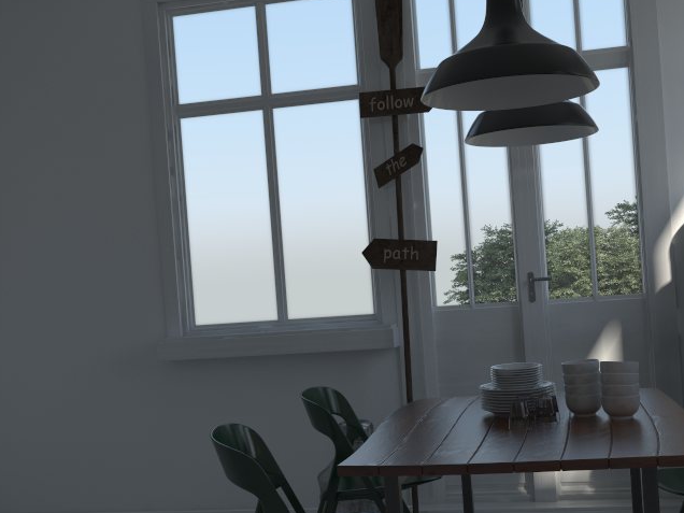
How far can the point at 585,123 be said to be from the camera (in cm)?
438

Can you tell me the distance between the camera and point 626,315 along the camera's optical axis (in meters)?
5.38

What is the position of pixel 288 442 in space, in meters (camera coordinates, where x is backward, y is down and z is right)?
(-5.85, 1.14, -0.33)

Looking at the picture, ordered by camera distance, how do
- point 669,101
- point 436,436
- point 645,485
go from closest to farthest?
point 645,485, point 436,436, point 669,101

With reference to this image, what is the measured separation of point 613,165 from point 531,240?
25.1 inches

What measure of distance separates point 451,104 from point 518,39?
0.51 meters

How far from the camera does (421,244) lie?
5461 millimetres

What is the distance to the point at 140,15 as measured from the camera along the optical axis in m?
6.13

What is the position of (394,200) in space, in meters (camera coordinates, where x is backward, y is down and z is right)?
(-5.68, -0.33, 0.31)

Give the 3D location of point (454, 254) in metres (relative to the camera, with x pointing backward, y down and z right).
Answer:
(-5.66, -0.01, 0.67)

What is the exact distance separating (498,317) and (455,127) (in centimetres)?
116

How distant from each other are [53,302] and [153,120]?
134 centimetres

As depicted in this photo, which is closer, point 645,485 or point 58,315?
point 645,485

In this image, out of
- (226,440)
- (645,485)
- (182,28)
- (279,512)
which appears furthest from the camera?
(182,28)

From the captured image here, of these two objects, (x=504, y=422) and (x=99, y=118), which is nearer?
(x=504, y=422)

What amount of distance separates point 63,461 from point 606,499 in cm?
343

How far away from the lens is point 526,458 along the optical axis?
9.13ft

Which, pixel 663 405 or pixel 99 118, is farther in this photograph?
pixel 99 118

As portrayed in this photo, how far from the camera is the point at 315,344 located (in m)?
5.64

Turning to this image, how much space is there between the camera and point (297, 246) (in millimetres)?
5915

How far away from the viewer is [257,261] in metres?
5.98

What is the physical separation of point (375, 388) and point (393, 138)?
1.49 m

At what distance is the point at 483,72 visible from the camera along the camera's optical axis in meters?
3.20
